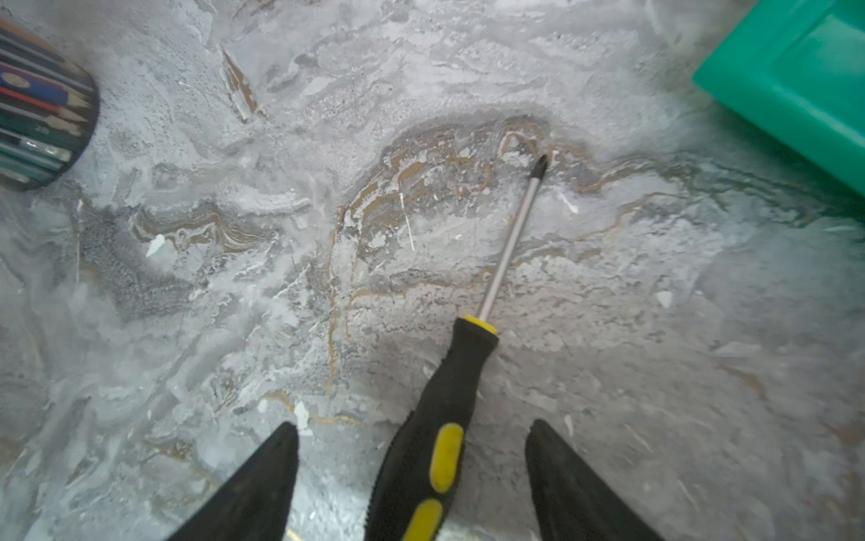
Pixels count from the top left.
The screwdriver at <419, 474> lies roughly 14 millimeters from the fingertips.
